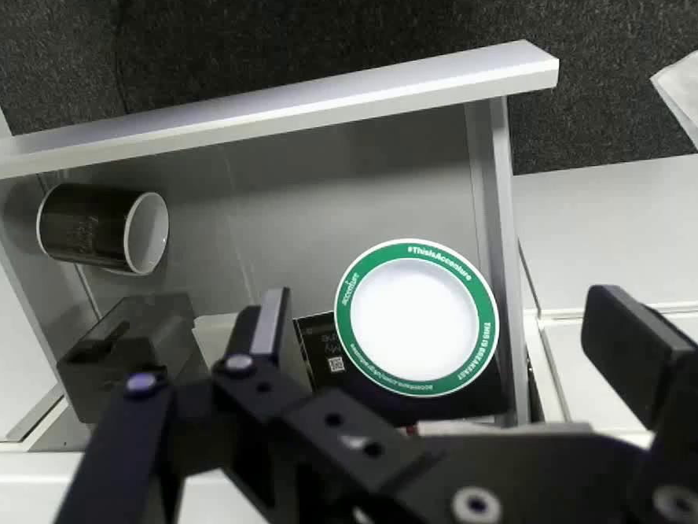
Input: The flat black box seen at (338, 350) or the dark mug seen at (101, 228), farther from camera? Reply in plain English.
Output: Of the flat black box seen at (338, 350) and the dark mug seen at (101, 228), the more distant from the viewpoint is the flat black box.
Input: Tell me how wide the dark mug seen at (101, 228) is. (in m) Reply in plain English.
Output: The breadth of the dark mug seen at (101, 228) is about 0.083 m.
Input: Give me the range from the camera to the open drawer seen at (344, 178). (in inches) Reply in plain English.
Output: The depth of the open drawer seen at (344, 178) is 21.6 in.
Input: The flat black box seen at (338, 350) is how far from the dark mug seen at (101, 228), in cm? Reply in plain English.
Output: Going straight from the dark mug seen at (101, 228) to the flat black box seen at (338, 350) covers 28.7 cm.
